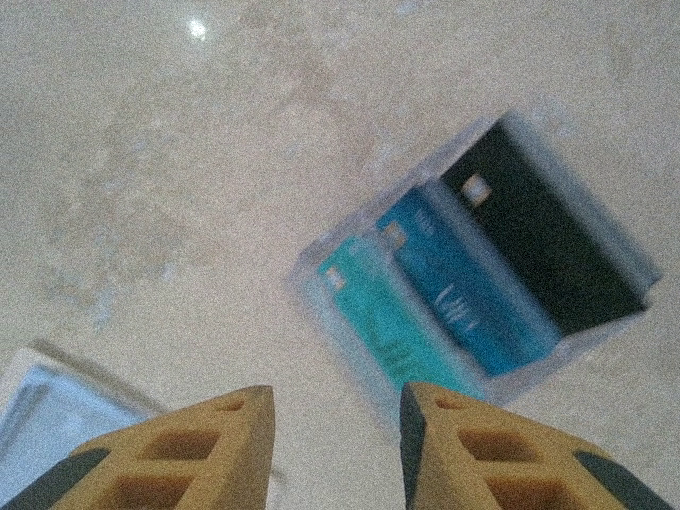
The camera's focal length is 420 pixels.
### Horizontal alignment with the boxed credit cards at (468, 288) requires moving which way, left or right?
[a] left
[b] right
b

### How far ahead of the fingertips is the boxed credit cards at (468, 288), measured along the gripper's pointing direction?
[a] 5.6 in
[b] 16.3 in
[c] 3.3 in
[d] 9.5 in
c

